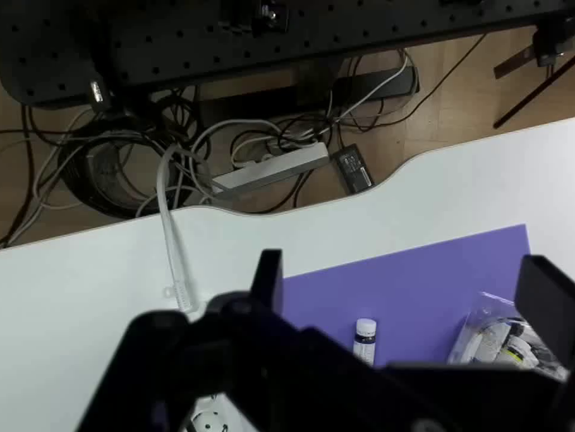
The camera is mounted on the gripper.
The distance from the camera to pixel (220, 342) is 11.2 cm.
Depth comparison of pixel (351, 212) and pixel (33, 150): the farther is pixel (33, 150).
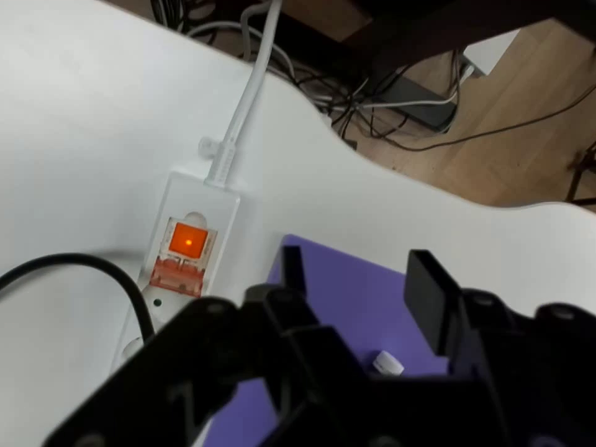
The distance from the camera to pixel (521, 153) is 122.4 cm.
Depth comparison of pixel (321, 128) and pixel (470, 103): the farther is pixel (470, 103).
